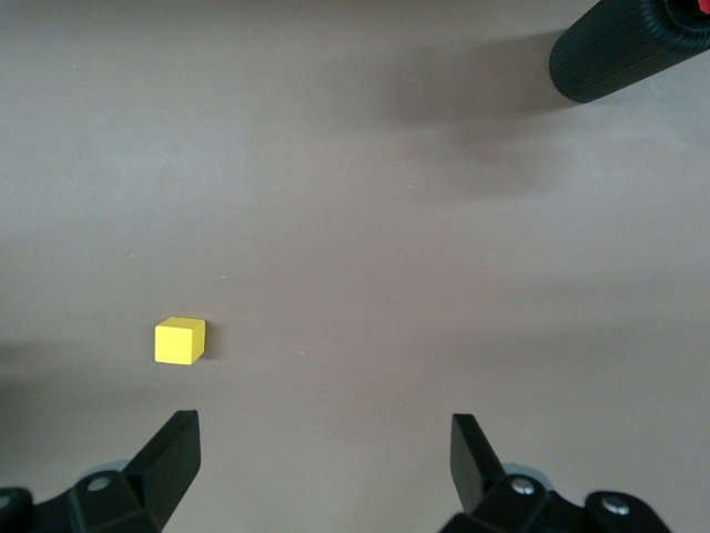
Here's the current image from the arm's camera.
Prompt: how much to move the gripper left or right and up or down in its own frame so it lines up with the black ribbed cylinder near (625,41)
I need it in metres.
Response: 0.256 m right / 0.238 m up.

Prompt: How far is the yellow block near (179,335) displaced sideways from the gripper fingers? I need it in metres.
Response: 0.216 m left.

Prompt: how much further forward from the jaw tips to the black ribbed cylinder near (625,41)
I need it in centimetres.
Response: 25.0 cm.

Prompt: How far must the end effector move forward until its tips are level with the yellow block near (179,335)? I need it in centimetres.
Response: 38.3 cm.

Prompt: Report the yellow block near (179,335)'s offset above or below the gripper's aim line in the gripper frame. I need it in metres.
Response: 0.072 m down.

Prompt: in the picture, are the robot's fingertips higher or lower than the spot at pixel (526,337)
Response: Lower.

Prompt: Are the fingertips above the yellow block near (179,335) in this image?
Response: No.

